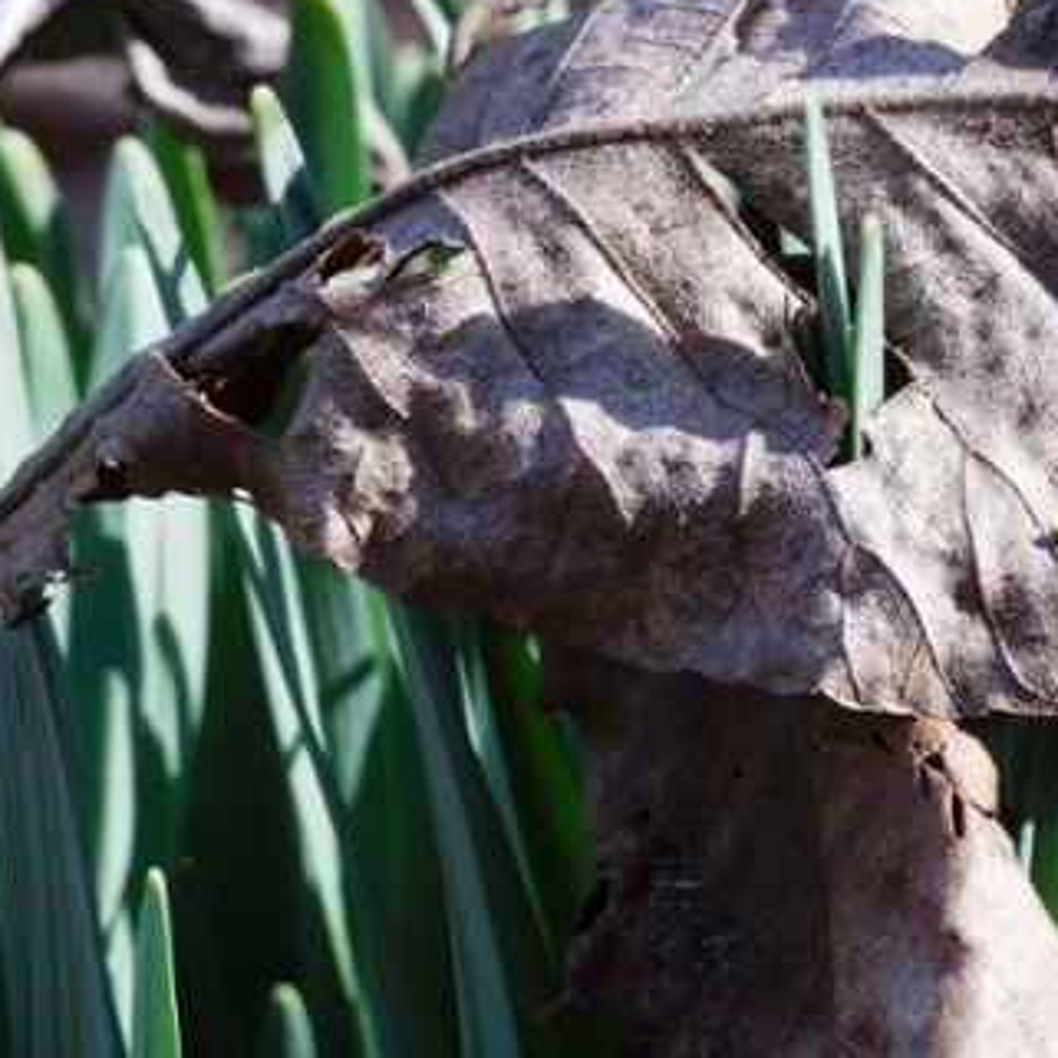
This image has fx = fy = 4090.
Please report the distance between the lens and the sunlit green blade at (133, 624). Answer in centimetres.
32.1 centimetres

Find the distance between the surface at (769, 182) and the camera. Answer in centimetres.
29.9 centimetres

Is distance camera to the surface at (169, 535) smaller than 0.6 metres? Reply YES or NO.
YES

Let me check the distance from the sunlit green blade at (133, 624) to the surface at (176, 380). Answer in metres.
0.040 metres

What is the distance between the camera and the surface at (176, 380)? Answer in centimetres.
28.6 centimetres

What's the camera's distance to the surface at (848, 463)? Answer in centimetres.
28.1 centimetres

